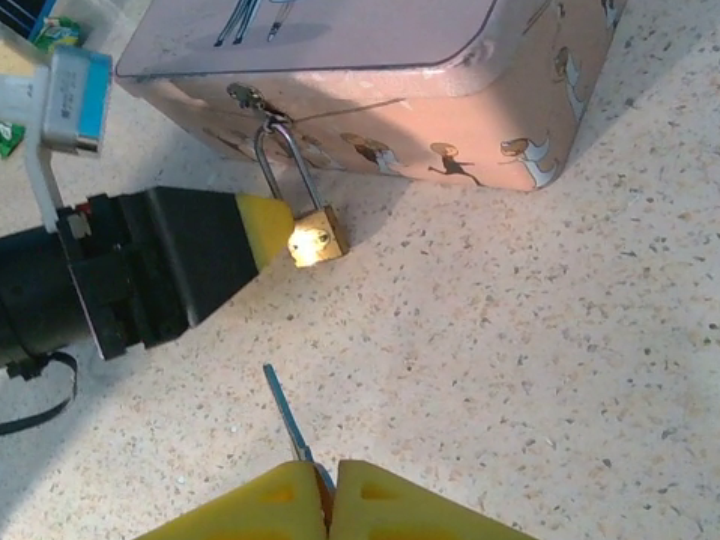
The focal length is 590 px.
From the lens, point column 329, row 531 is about 7cm away.
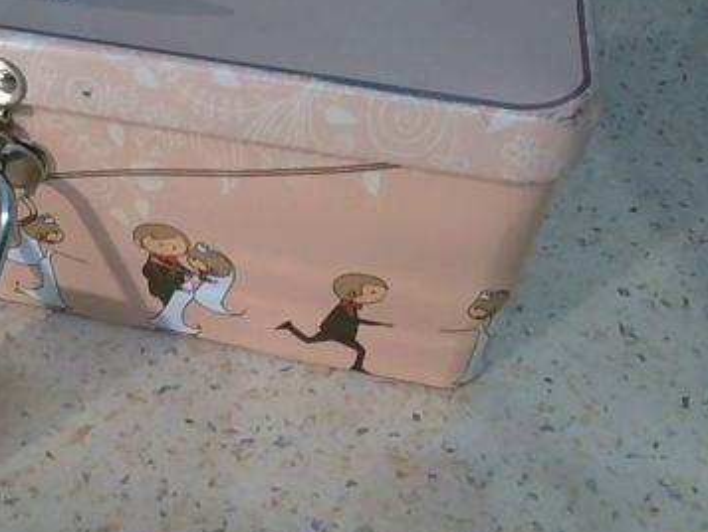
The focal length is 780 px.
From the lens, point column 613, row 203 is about 27cm away.
